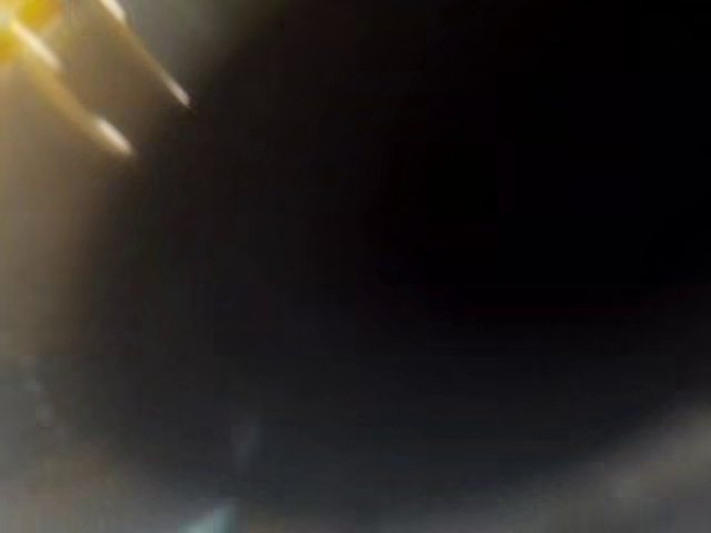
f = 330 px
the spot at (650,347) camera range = 0.057 m.
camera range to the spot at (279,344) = 0.072 m.
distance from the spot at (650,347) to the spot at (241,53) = 0.105 m.
